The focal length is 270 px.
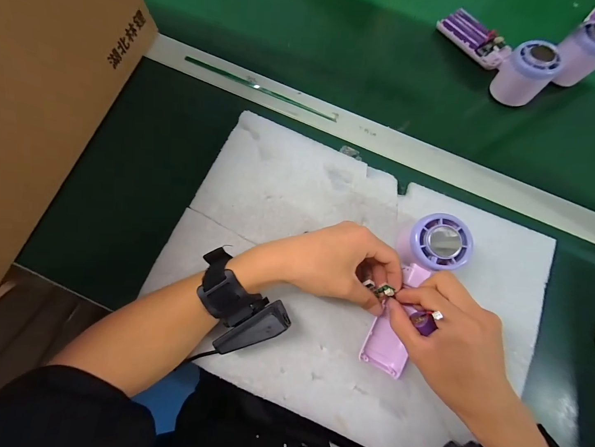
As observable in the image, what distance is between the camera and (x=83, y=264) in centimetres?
35.4

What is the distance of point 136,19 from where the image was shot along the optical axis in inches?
12.85

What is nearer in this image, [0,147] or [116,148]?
[0,147]

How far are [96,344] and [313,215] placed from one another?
239 mm

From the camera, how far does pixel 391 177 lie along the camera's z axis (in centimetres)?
32.6

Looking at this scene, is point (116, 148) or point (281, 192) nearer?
point (281, 192)

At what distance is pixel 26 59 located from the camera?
0.768 ft

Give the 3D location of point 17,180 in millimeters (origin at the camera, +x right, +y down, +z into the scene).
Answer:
(-278, -43, 264)

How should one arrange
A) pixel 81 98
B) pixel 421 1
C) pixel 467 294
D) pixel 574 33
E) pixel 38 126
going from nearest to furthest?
pixel 467 294 < pixel 38 126 < pixel 81 98 < pixel 574 33 < pixel 421 1

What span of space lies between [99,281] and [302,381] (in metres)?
0.309

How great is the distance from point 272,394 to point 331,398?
0.060 m

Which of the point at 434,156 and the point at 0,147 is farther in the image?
the point at 434,156

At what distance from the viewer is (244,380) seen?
27.3 cm

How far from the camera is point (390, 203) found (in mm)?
318

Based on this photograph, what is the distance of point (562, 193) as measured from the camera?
1.843 feet

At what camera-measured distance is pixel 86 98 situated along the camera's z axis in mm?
302

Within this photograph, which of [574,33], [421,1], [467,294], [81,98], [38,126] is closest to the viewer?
[467,294]

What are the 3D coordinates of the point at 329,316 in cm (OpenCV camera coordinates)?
(3.5, 10.0, 29.1)

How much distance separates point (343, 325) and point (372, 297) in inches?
2.16

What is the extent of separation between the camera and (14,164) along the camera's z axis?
0.255 m

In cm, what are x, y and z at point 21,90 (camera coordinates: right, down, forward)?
(-24.9, -12.0, 23.8)

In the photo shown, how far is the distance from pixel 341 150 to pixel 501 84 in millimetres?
234

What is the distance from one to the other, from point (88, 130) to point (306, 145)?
263 millimetres
